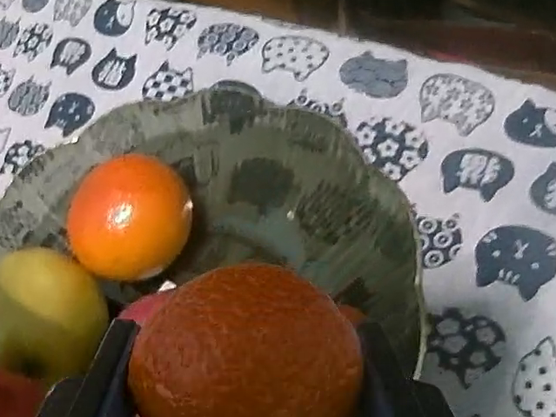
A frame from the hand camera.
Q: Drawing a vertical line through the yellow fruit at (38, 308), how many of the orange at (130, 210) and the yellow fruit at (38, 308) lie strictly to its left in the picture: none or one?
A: none
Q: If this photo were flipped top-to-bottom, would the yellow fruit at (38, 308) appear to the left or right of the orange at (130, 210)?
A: left
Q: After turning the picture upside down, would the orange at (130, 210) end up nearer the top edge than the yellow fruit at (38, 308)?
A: no
